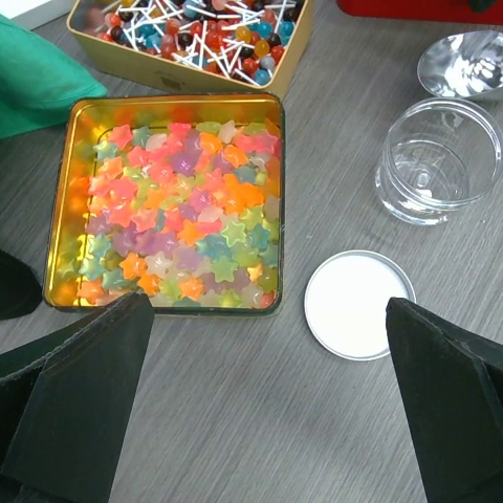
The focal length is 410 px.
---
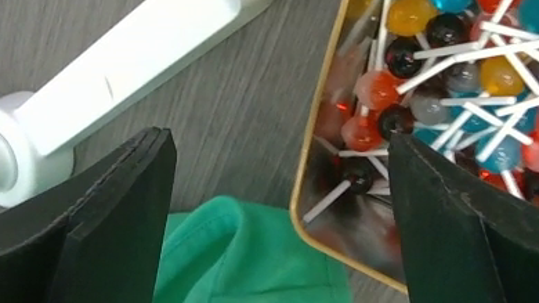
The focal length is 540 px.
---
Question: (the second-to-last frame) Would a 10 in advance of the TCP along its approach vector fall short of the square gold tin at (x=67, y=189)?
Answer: Nope

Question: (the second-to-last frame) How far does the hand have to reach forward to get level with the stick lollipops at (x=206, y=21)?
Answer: Roughly 12.8 in

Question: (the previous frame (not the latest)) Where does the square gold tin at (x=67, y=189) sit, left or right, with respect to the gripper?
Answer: Left

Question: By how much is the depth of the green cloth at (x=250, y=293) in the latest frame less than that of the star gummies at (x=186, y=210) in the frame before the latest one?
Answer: 6.4 in

